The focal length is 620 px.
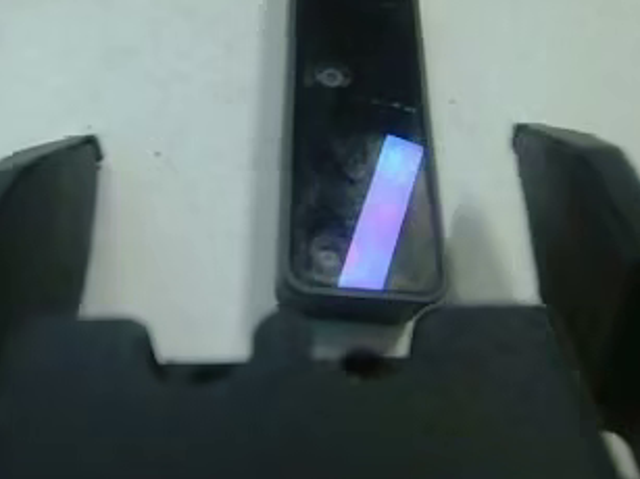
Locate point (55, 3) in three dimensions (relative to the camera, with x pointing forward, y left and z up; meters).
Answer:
(0.130, 0.059, 0.052)

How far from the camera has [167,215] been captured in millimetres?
114

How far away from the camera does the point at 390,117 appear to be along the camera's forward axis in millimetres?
110

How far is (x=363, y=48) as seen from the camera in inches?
4.55

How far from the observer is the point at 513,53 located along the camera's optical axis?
0.148m

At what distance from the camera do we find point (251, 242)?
0.376 feet

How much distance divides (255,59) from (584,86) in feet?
0.259

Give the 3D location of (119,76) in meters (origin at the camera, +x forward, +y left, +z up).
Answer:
(0.125, 0.042, 0.034)

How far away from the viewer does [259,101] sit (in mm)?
128

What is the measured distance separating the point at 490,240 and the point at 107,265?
0.073 m

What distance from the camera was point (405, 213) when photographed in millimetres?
102

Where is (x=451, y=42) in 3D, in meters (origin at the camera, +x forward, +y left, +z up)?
(0.146, -0.032, 0.047)

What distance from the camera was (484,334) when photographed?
61mm

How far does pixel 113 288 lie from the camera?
0.350 ft

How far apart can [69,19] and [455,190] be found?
90 millimetres

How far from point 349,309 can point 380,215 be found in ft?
0.053

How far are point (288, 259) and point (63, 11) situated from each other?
81 millimetres
